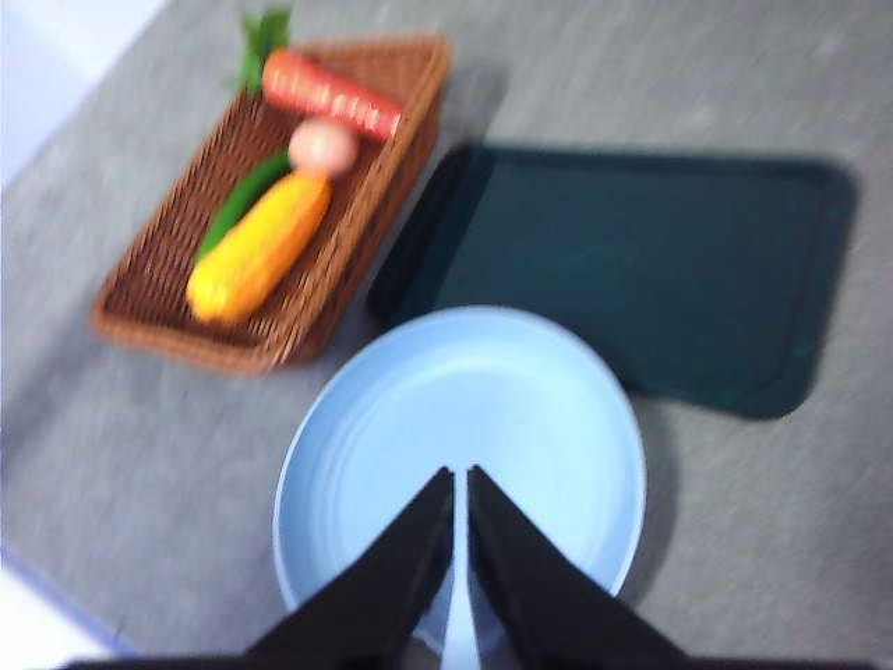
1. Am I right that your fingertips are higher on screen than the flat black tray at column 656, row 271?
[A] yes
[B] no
B
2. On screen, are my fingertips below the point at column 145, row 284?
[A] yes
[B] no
A
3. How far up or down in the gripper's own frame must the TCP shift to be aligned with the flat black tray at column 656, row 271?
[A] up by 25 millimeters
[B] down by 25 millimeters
B
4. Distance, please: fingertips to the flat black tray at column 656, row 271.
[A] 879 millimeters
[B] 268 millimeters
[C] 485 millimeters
B
